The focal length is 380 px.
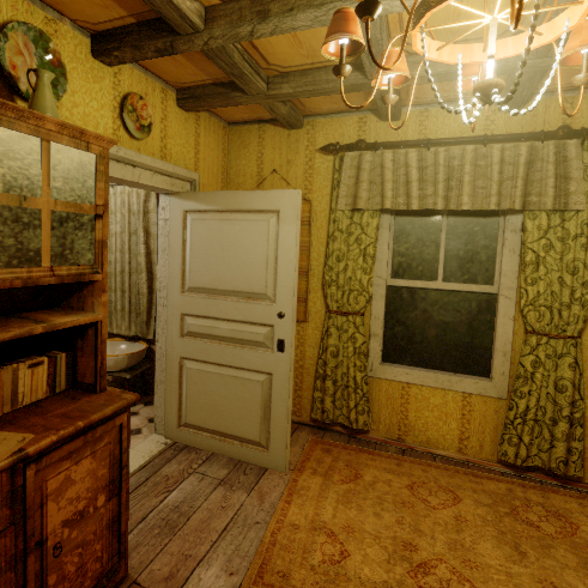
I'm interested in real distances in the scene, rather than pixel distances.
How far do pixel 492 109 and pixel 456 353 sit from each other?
1964 mm

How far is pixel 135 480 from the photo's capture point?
274 cm

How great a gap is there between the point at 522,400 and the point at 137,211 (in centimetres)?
393

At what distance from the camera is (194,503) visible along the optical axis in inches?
101

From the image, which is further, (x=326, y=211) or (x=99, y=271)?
(x=326, y=211)

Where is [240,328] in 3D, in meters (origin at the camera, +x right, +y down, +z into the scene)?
(-0.43, 0.26, 2.95)

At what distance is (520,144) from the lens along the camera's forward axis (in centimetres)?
287

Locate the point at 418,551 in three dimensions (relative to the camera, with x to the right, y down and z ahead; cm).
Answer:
(69, 146, 236)

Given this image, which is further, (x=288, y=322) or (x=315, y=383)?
(x=315, y=383)

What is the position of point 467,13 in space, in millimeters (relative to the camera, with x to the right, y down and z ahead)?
(865, -1415, 1941)

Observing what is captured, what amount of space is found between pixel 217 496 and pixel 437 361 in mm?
2083

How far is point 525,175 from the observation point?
2896 mm

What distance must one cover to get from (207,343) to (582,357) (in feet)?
9.18

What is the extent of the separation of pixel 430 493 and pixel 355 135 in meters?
2.87

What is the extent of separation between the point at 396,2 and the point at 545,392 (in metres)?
2.80

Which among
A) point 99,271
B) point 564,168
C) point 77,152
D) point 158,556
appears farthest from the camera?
point 564,168

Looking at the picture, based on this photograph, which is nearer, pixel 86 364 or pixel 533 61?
pixel 86 364

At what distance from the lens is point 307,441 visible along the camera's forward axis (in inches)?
138

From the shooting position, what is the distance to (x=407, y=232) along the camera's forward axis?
3411 millimetres

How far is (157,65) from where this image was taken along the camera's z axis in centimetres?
247

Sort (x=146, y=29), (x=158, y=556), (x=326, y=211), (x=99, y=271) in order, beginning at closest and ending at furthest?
(x=99, y=271), (x=146, y=29), (x=158, y=556), (x=326, y=211)

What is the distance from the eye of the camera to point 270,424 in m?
2.95

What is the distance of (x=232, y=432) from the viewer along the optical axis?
3058 millimetres
